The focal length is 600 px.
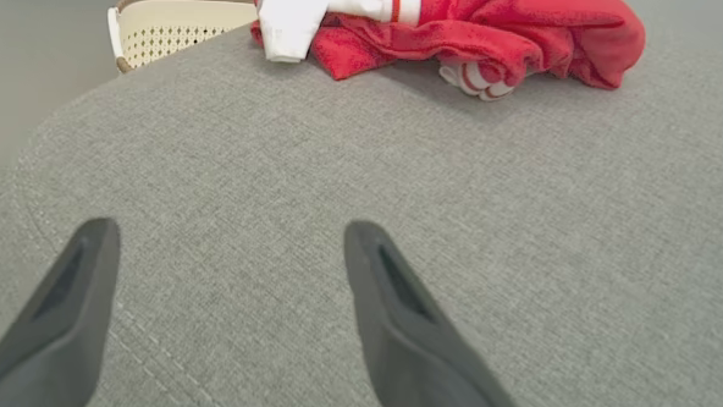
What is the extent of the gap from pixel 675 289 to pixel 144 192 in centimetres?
20.1

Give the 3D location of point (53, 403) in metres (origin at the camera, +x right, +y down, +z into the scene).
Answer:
(-0.038, 0.025, 0.069)

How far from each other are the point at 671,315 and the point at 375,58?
6.74 inches

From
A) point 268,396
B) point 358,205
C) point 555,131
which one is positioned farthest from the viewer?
point 555,131

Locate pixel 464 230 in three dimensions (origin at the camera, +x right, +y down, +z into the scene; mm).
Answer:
(38, 10, 239)

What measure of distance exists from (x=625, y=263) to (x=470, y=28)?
0.12m

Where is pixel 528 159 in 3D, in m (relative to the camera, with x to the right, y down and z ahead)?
(0.071, -0.019, 0.280)

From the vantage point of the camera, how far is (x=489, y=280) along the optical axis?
223 millimetres

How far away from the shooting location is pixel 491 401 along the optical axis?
73mm

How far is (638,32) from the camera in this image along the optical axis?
0.31 meters

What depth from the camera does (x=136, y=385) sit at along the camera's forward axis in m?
0.18

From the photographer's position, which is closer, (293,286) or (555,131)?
(293,286)

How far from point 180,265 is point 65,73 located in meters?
0.76

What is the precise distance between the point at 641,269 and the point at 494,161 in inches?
2.76

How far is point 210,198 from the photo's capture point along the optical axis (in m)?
0.23

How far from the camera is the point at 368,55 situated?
30.9cm

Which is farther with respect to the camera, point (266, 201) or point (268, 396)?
point (266, 201)

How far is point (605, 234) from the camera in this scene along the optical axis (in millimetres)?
253

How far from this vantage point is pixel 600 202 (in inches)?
10.49

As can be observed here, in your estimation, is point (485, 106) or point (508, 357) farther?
point (485, 106)

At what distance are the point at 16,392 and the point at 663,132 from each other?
323 mm

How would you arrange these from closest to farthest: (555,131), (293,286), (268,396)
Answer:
(268,396), (293,286), (555,131)

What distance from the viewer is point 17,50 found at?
33.22 inches
